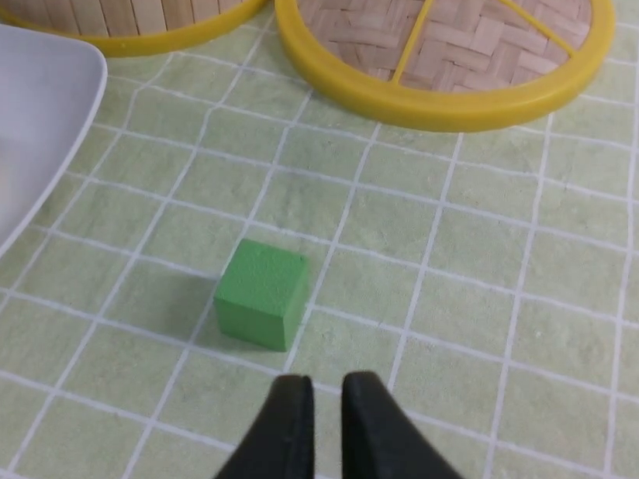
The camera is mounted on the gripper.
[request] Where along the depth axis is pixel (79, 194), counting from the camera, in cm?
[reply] 39.5 cm
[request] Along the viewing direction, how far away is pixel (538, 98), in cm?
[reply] 43.3 cm
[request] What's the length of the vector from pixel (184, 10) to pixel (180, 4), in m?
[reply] 0.006 m
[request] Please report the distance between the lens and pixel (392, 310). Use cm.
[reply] 35.5 cm
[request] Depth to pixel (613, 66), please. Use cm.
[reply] 47.6 cm
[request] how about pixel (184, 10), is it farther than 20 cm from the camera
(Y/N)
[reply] Y
